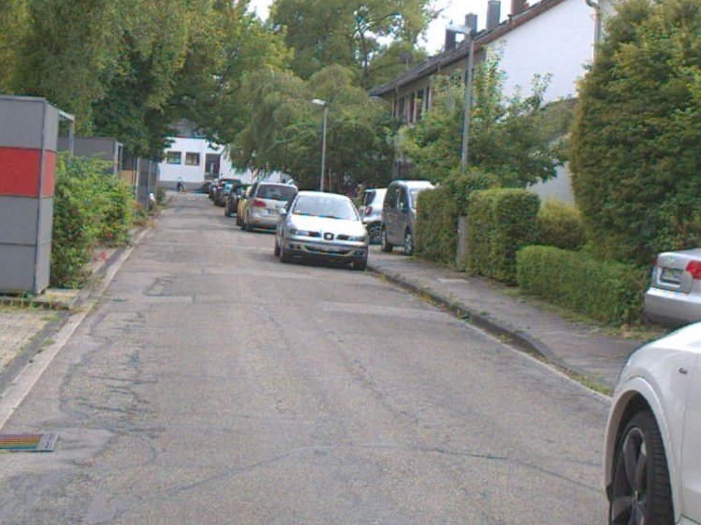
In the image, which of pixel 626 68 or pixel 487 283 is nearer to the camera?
pixel 626 68

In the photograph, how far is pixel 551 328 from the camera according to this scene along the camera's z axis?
58.1 feet

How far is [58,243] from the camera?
20977 millimetres

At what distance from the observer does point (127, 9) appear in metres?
32.0

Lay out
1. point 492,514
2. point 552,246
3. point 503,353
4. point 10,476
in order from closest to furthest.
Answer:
1. point 492,514
2. point 10,476
3. point 503,353
4. point 552,246

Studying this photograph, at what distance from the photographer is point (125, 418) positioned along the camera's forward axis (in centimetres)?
978

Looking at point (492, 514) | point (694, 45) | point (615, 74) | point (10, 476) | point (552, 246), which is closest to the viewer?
point (492, 514)

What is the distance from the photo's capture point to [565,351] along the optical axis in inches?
636

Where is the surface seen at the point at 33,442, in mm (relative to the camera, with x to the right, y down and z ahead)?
(-1850, 1005, 8832)

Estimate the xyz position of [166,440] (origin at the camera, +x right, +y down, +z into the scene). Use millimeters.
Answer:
(-1073, 986, 8872)

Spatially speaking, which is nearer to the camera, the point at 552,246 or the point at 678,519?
the point at 678,519

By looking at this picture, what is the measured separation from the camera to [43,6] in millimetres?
31473

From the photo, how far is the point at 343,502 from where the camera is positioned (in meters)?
7.47

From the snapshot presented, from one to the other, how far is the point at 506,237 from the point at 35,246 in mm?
9953

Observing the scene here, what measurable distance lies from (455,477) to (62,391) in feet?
12.4

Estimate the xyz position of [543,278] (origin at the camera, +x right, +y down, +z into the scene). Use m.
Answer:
(2.81, 0.21, 22.59)

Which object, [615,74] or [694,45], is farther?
[615,74]

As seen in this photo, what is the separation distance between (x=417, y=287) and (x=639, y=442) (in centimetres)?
1867

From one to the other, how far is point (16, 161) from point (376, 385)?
748 centimetres

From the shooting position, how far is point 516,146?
32.2 metres

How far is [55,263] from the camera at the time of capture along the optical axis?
832 inches

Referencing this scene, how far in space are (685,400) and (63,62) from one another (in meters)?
28.1

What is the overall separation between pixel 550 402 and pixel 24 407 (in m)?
4.14
